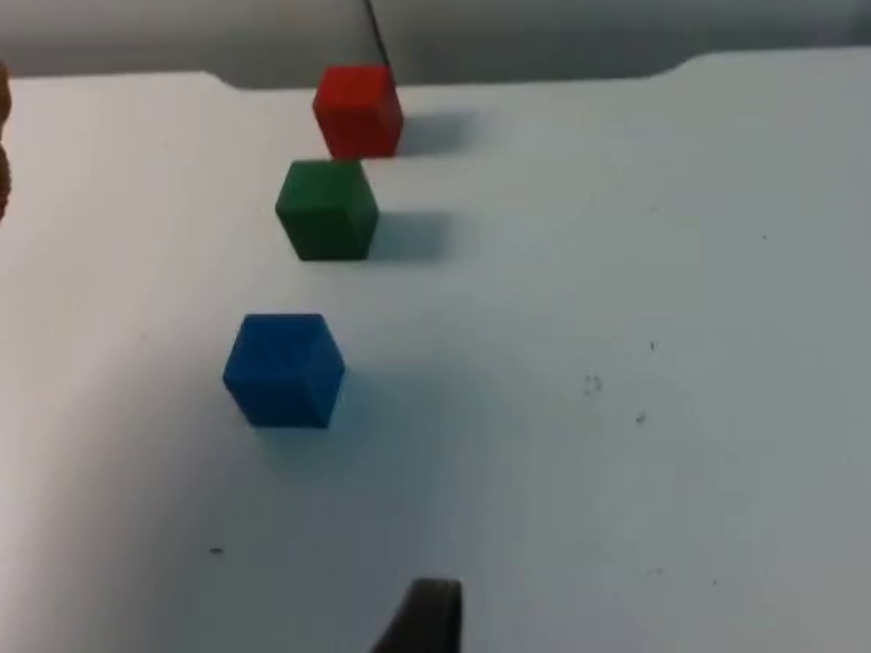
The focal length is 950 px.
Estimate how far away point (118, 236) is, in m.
0.718
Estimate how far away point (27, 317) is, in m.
0.678
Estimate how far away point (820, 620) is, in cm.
46.1
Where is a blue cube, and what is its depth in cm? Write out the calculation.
Location: (282, 369)
Opposite edges: (224, 371), (344, 371)
Apparent span = 344 - 224 = 120 px
True span ≈ 7.5 cm
Depth = focal length · true span / apparent span = 950 · 7.5 / 120 = 59.4 cm
